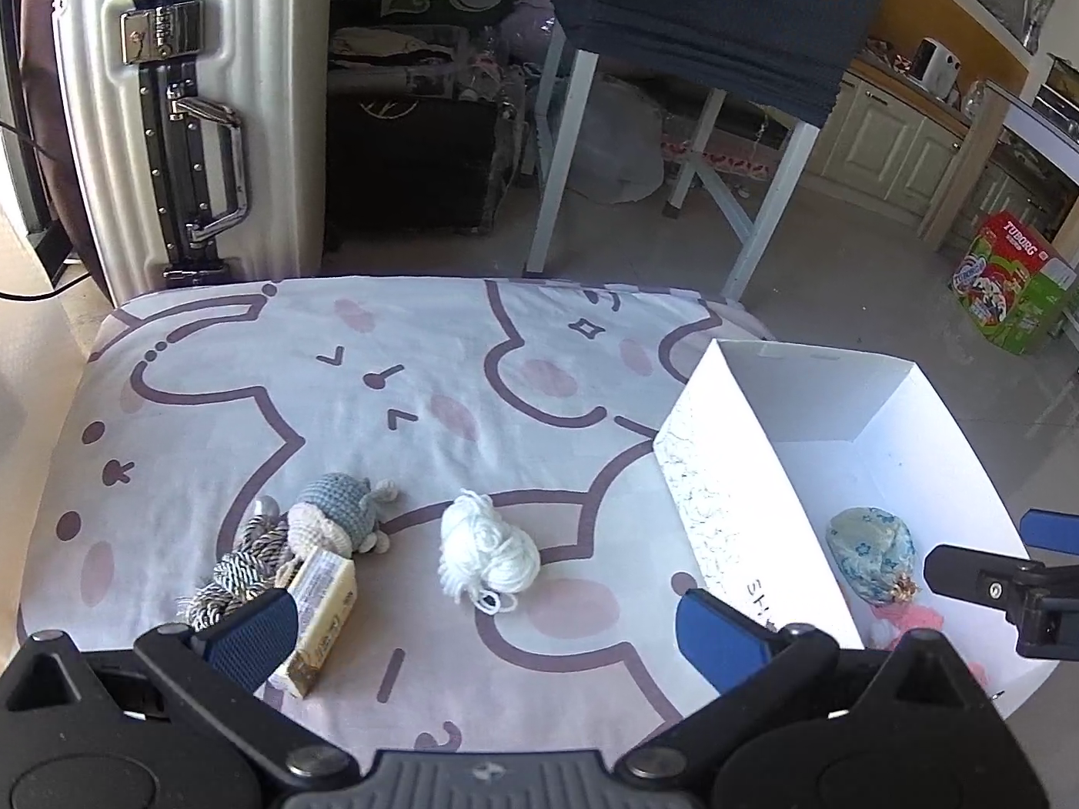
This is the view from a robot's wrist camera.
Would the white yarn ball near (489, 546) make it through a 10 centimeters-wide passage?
Yes.
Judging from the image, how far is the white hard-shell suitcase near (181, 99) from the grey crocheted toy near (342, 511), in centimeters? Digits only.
36.9
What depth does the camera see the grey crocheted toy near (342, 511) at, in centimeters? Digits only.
32.5
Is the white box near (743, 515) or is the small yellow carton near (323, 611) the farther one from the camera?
white box
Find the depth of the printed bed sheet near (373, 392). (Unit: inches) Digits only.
17.6
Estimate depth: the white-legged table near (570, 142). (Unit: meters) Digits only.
0.675
